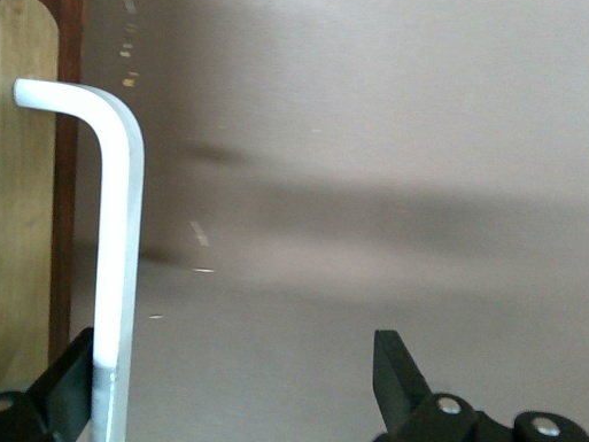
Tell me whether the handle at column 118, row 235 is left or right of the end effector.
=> left
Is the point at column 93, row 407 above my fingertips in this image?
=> no
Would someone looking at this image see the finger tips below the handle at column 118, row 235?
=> yes
